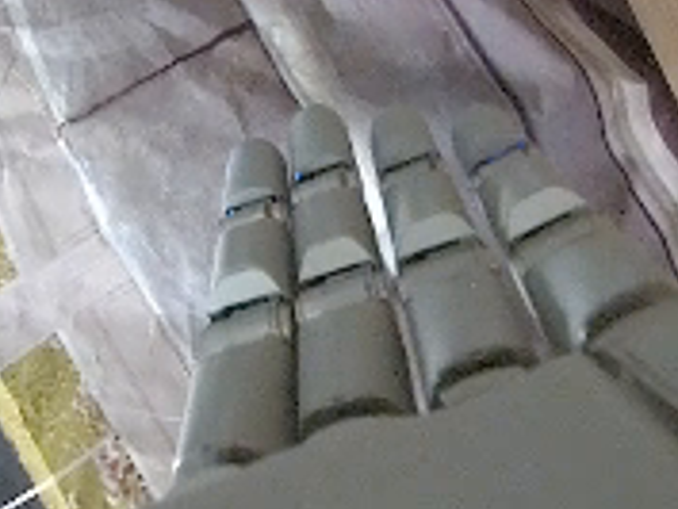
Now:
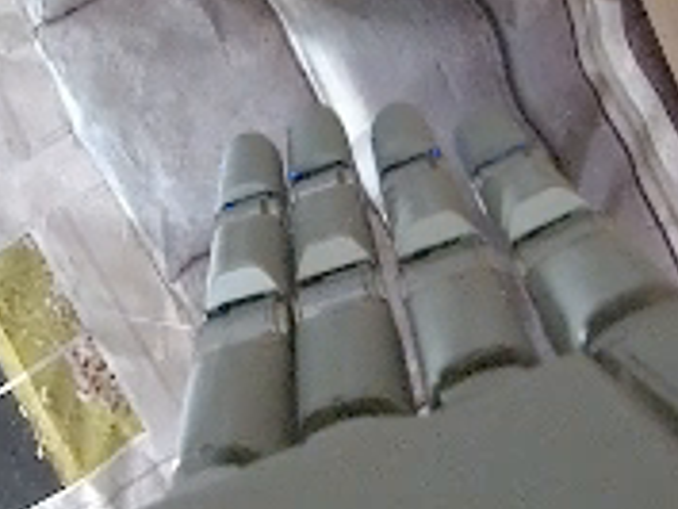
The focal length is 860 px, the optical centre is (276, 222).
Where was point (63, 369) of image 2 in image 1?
[91, 472]
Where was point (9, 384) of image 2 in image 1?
[36, 489]
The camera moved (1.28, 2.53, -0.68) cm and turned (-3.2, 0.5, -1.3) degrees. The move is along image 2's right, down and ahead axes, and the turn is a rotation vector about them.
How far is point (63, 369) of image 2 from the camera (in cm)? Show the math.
Match in image 1: (91, 472)
Lens distortion: small, but non-square pixels can throw off triangulation
Depth by eye ≈ 56.2 cm
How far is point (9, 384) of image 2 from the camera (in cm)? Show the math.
Match in image 1: (36, 489)
Lens distortion: small, but non-square pixels can throw off triangulation
Depth by eye ≈ 56.6 cm
